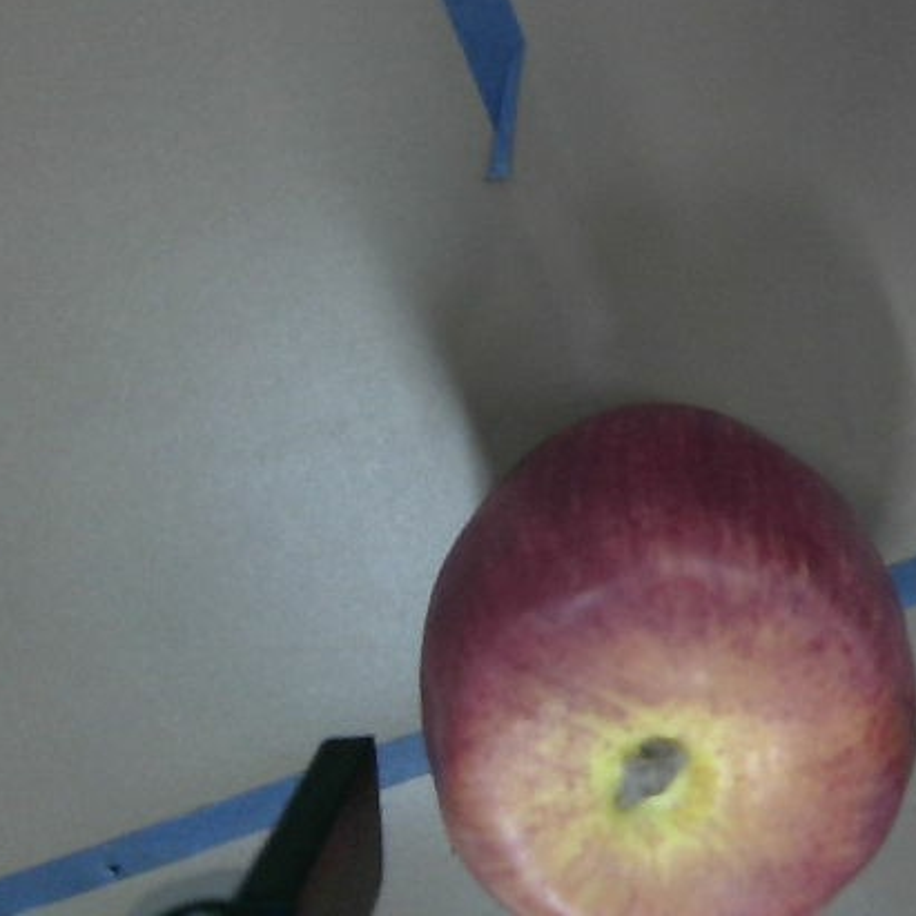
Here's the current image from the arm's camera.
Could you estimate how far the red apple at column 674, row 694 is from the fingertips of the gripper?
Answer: Right now, the red apple at column 674, row 694 is 35 millimetres from the gripper tips.
